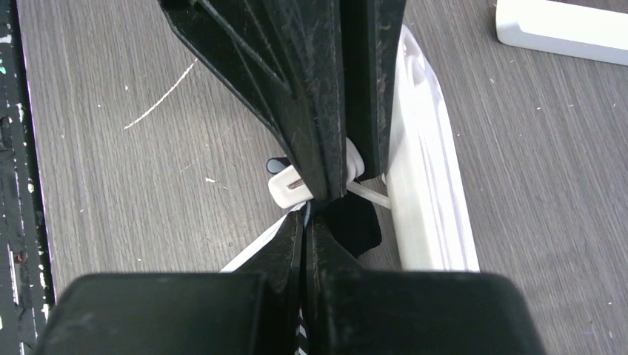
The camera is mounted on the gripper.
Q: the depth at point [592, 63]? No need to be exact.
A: Approx. 26cm.
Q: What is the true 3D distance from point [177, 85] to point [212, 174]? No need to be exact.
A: Approx. 7cm.
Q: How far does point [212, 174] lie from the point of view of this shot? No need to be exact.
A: Approx. 23cm.
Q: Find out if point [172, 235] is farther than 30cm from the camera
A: No.
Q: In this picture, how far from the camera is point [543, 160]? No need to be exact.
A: Approx. 24cm.
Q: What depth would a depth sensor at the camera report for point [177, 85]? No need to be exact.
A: Approx. 23cm.
